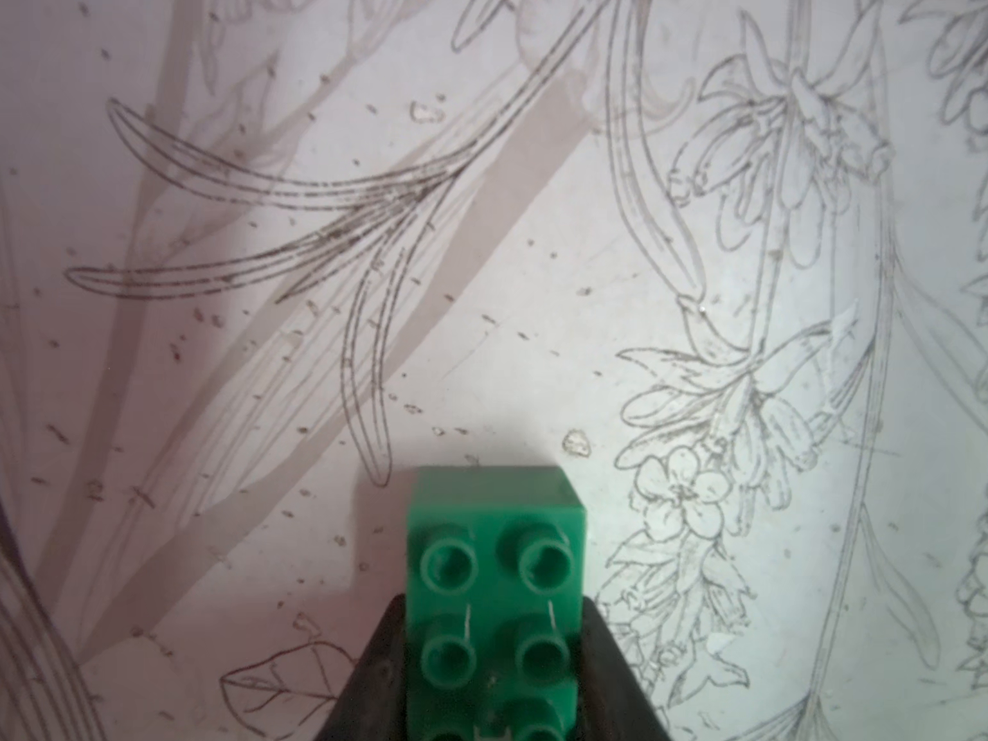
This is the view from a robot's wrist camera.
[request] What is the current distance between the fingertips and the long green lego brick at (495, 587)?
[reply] Around 2.3 cm to the long green lego brick at (495, 587).
